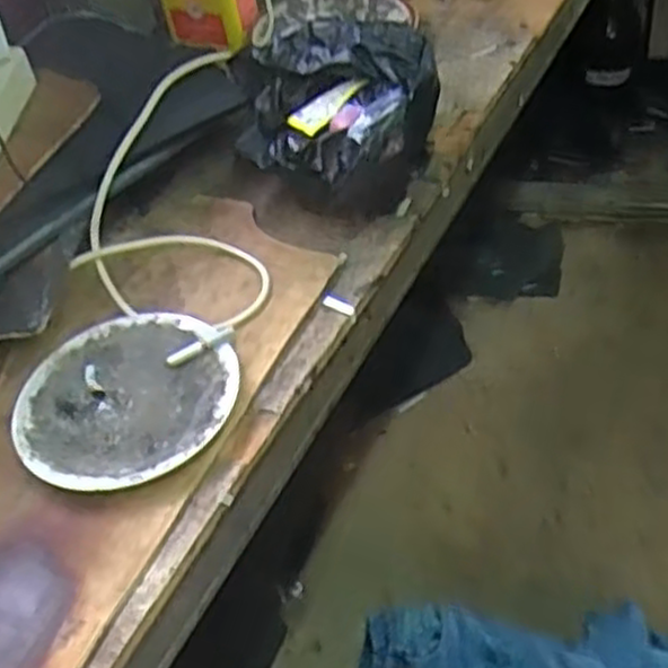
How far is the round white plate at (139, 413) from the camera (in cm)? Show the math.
Endpoints: (15, 401), (236, 401)
True span: about 17.6 cm
Span in pixels = 236 - 15 = 221 px
Focal length: about 850 px
Distance from the camera = focal length * true span / span in pixels = 850 * 17.6 / 221 = 67.7 cm
